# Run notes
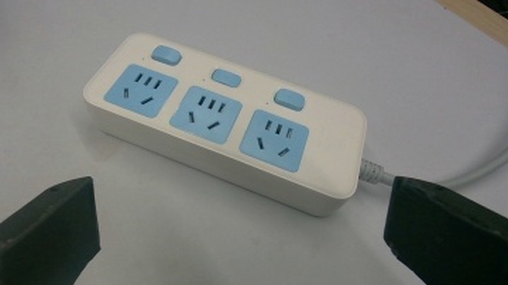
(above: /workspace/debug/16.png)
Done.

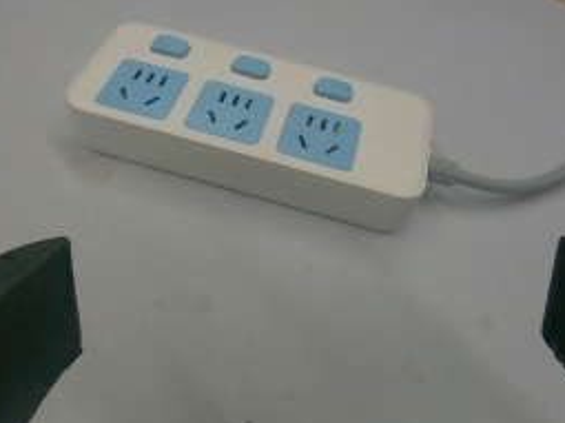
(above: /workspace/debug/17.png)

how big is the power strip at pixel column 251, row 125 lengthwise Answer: Approximately 16.3 centimetres.
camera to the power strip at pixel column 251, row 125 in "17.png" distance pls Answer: Approximately 21.4 centimetres.
